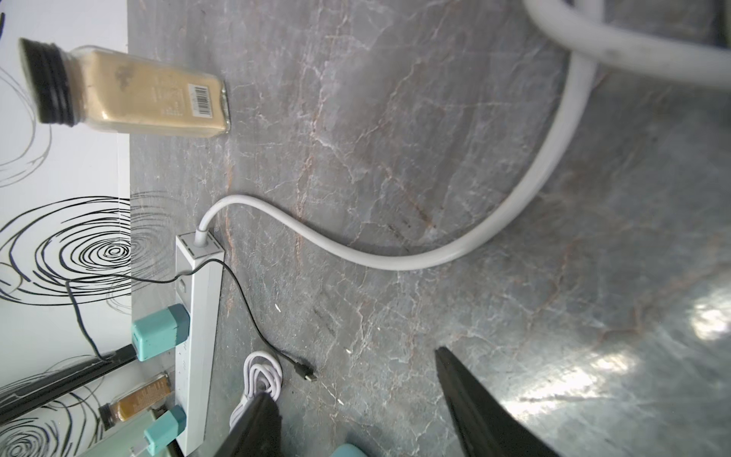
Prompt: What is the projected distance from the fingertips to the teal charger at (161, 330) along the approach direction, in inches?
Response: 5.8 in from the fingertips.

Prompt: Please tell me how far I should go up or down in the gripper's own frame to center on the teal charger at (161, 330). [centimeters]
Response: It's 14.1 cm down.

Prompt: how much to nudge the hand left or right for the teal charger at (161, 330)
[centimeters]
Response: Close to 23.0 cm left.

